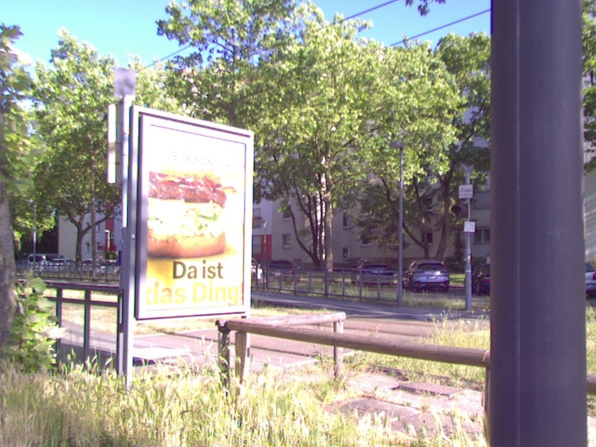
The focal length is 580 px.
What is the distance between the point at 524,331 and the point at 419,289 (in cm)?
1559

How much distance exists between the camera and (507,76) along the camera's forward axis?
78.8 inches

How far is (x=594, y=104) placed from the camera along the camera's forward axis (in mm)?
1936

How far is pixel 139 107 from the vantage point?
5466mm

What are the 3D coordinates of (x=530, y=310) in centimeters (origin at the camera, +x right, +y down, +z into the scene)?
(576, 211, 1394)

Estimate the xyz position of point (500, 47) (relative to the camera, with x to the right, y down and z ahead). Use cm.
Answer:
(71, -60, 202)

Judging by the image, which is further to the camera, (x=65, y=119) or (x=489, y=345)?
(x=65, y=119)

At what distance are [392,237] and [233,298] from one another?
40040 millimetres

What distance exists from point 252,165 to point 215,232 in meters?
0.89

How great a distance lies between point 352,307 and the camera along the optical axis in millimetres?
16098

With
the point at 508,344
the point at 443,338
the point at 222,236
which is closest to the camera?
the point at 222,236

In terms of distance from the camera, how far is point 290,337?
10.4 meters

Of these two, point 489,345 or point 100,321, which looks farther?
point 100,321

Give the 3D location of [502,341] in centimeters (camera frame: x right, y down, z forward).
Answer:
(317, 177, 871)

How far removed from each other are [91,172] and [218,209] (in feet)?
90.8

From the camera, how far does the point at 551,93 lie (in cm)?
191

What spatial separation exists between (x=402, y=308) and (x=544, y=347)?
26.2ft

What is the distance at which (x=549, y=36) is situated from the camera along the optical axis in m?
1.95

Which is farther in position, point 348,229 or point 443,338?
point 348,229

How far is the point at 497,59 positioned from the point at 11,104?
5027mm

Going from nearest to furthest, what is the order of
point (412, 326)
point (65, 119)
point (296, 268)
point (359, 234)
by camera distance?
point (412, 326), point (296, 268), point (65, 119), point (359, 234)

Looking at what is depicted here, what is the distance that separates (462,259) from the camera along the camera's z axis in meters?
44.2

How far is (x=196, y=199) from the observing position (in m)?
5.88
